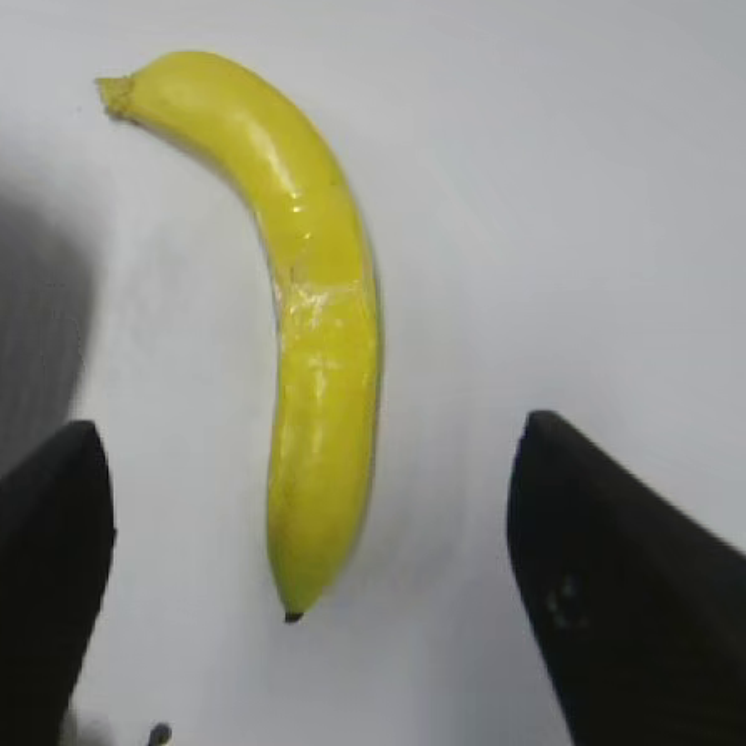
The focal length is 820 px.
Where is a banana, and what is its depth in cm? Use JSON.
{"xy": [319, 329], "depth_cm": 23.0}
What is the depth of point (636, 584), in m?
0.082
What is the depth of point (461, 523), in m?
0.263
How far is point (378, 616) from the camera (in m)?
0.258
